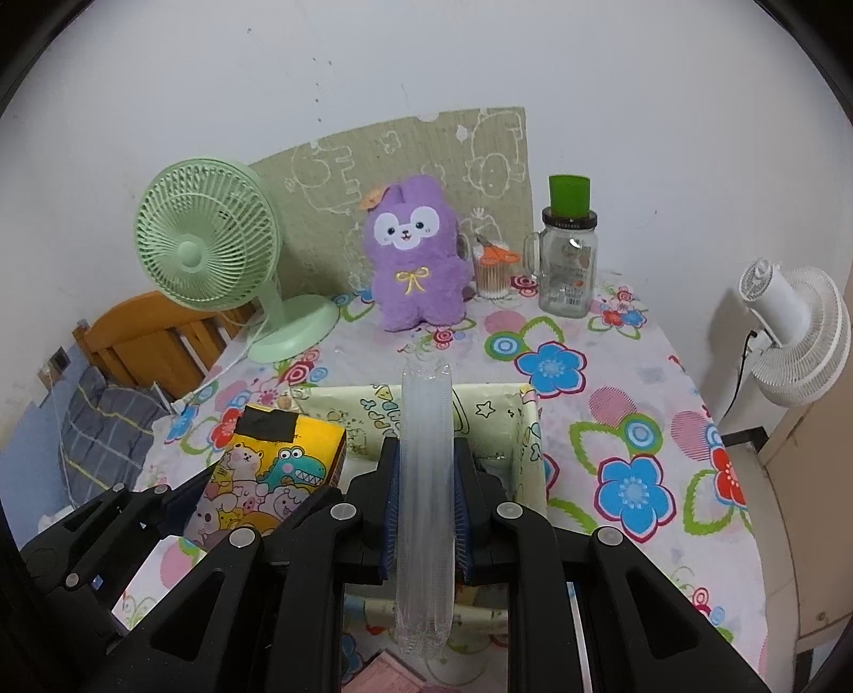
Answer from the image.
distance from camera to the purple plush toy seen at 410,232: 406mm
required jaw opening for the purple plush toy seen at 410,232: 116mm
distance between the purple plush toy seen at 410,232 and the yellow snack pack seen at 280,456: 357mm
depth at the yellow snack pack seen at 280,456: 122mm
